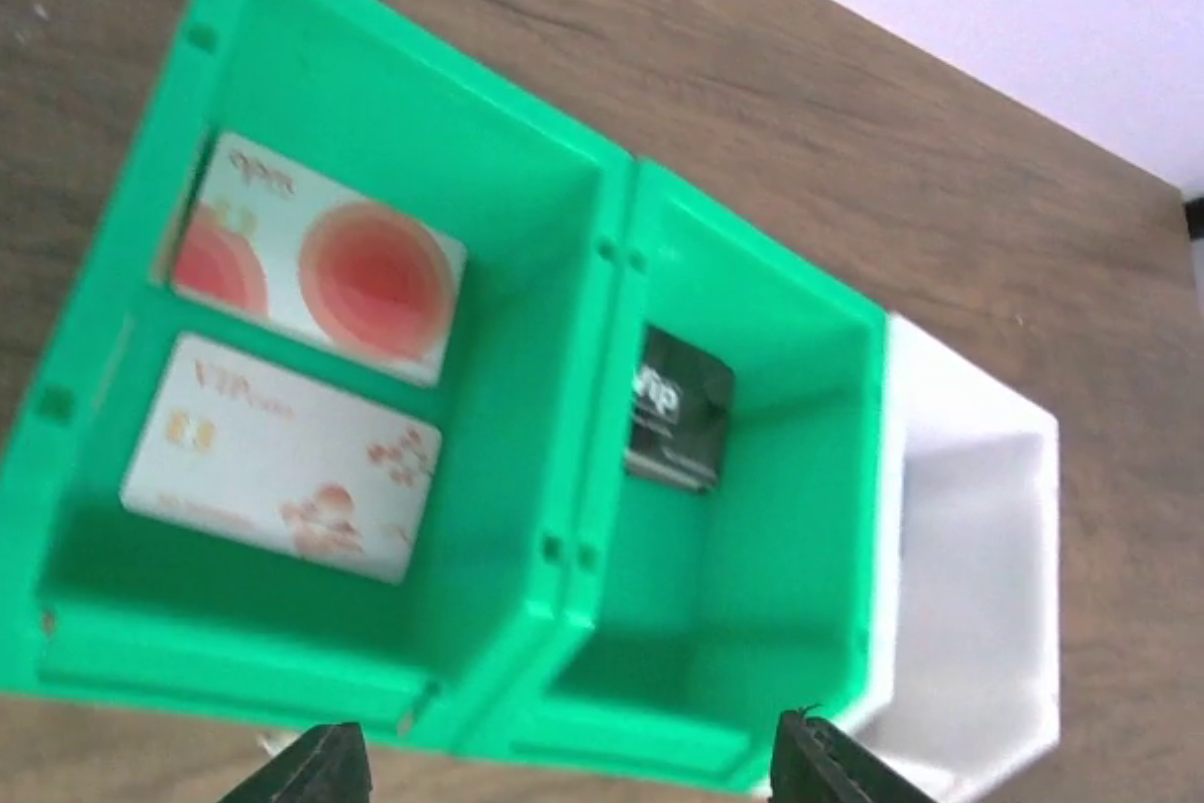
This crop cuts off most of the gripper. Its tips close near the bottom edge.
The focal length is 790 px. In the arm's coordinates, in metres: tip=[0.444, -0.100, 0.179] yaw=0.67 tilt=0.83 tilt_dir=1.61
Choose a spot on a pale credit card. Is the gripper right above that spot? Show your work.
Pale credit card: pixel (257, 452)
Spot straight below the gripper: (303, 703)
Gap right in the picture ~ -0.009 m
Gap up in the picture ~ 0.071 m
Picture right, in the arm's axes = (cos(yaw), sin(yaw)) = (cos(0.67), sin(0.67)) = (0.784, 0.621)
Picture up, in the arm's axes = (-sin(yaw), cos(yaw)) = (-0.621, 0.784)
Move = gap right * picture right + gap up * picture up = -0.009 * (0.784, 0.621) + 0.071 * (-0.621, 0.784) = (-0.051, 0.050) m
Goal = tip + move = (0.444, -0.100) + (-0.051, 0.050) = (0.393, -0.050) m
Distance to move = sqrt((-0.051)**2 + 0.050**2) = 0.071 m
Lined up (within 0.02 m)? 0.071 >= 0.02, so no
